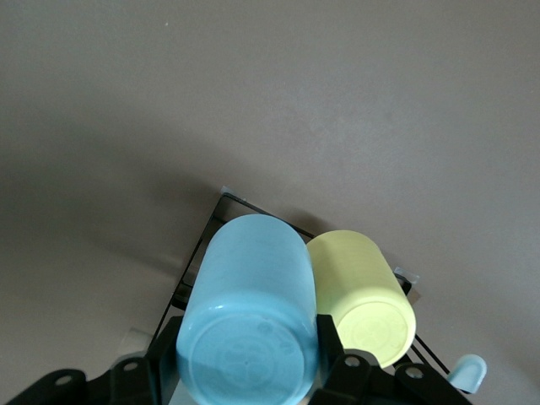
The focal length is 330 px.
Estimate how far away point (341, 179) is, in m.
0.337
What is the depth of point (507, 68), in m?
0.326
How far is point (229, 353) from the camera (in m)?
0.121
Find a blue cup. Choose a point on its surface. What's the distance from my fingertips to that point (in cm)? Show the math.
Where the fingertips would meet: at (252, 329), depth ≈ 16.4 cm
Blue cup: at (248, 348), depth ≈ 12.1 cm
Forward = object depth - fingertip depth = 12.1 - 16.4 = -4.3 cm
Right of the fingertips ≈ 0.1 cm
Down from the fingertips ≈ -1.0 cm
Total distance = √(forward² + right² + down²) = √((-4.3)² + 0.1² + (-1.0)²) = 4.4 cm
